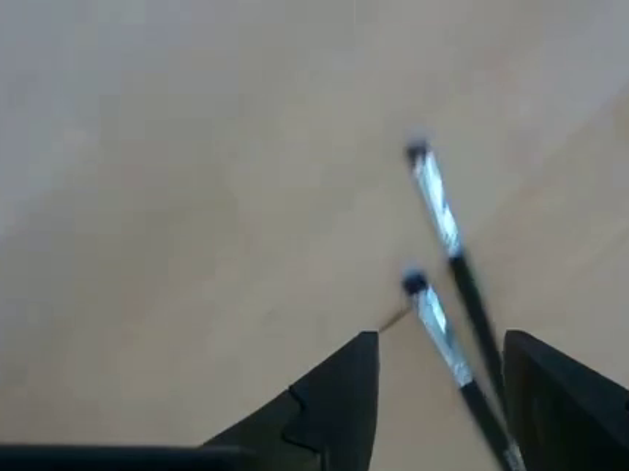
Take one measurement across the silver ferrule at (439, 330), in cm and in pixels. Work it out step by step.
True size ≈ 4.2 cm
Edges: (421, 291), (464, 385)
Size in pixels = √((464 − 421)² + (385 − 291)²) = 103 px
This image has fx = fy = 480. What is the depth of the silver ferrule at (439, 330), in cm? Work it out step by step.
Depth = focal length × true size / size in pixels = 480 × 4.2 / 103 = 19.6 cm
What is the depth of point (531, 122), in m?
0.20
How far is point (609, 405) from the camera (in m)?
0.07
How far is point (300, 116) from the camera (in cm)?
19.7
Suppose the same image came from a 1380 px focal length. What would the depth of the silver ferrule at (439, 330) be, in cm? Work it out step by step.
Depth = focal length × true size / size in pixels = 1380 × 4.2 / 103 = 56.3 cm
